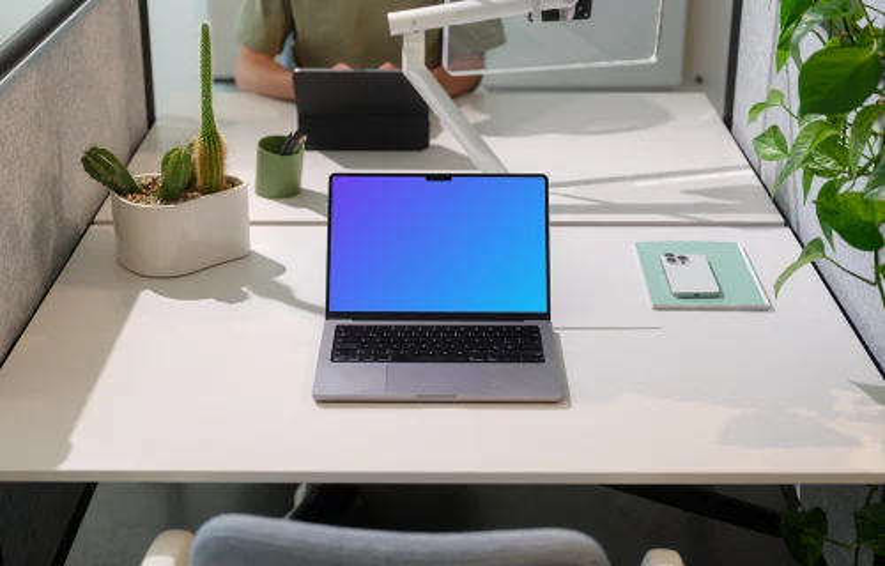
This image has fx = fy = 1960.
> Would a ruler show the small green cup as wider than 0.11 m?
no
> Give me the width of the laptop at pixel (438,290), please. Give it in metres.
0.31 m
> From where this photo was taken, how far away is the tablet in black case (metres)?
3.38 m
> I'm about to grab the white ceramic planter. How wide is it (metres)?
0.19 m
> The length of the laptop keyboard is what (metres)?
0.28 m
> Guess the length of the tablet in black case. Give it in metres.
0.23 m
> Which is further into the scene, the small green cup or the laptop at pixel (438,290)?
the small green cup
